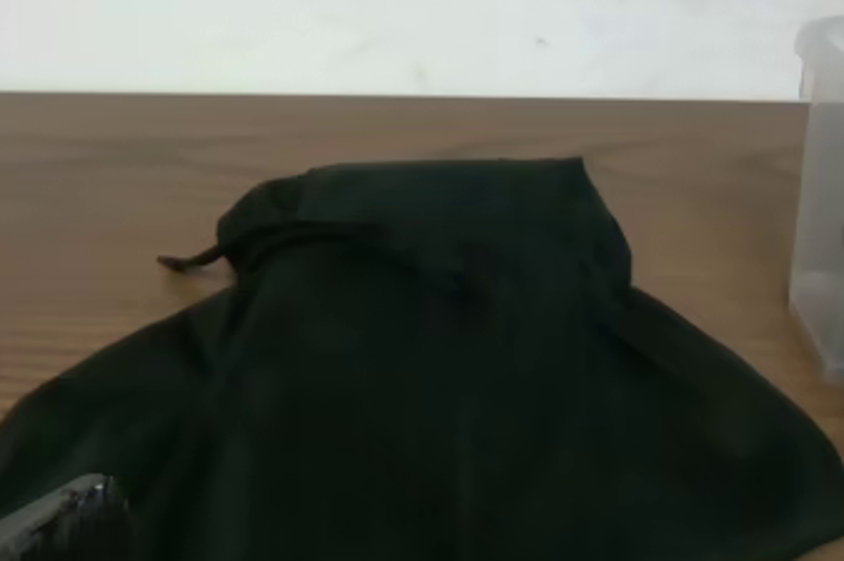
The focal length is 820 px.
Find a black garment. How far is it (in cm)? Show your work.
Pixel: (452, 462)
Endpoints: (8, 418), (805, 418)
Apparent size = 805 − 8 = 797 px
True size ≈ 29.9 cm
Depth = focal length × true size / apparent size = 820 × 29.9 / 797 = 30.8 cm
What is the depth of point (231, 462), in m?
0.273
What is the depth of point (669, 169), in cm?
52.0
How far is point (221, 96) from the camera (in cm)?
60.0
